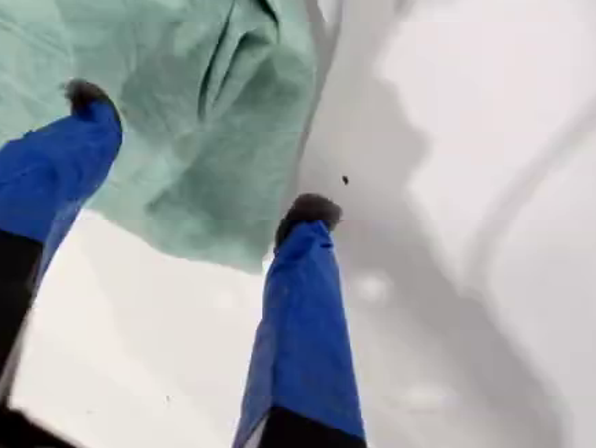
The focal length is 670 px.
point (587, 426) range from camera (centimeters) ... 23.1
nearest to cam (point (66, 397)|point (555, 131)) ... point (555, 131)
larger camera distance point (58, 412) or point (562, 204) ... point (58, 412)
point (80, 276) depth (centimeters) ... 30.1
